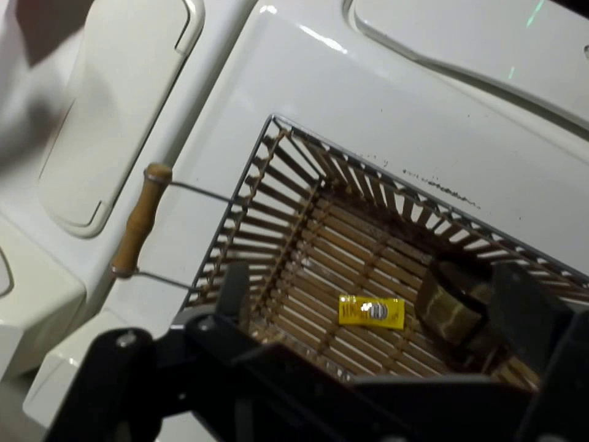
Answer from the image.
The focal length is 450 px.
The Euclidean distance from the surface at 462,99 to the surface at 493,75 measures 37 mm.
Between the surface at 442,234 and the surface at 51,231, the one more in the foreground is the surface at 442,234.
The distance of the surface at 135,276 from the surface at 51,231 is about 137 mm.
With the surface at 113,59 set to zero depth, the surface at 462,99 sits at -74 mm.
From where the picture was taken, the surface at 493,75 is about 451 mm away.
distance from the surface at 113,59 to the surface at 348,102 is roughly 283 mm
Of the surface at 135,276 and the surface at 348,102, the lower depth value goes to the surface at 348,102.
